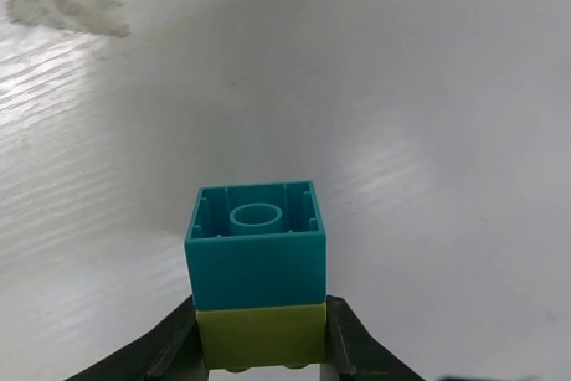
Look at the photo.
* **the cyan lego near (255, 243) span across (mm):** 31
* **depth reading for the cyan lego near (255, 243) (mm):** 106
